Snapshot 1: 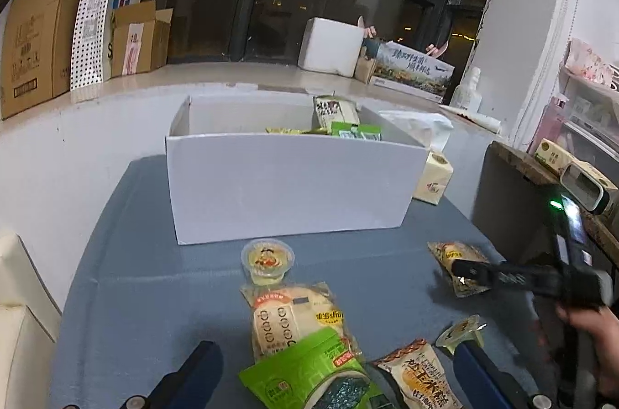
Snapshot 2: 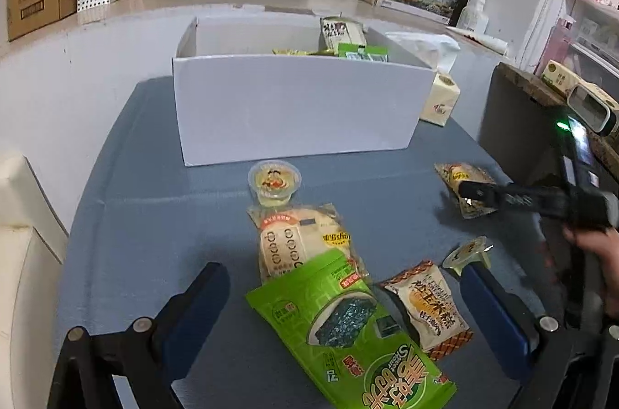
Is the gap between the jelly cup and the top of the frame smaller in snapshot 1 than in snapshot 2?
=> no
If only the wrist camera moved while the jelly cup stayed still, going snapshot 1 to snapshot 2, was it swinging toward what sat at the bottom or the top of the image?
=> the bottom
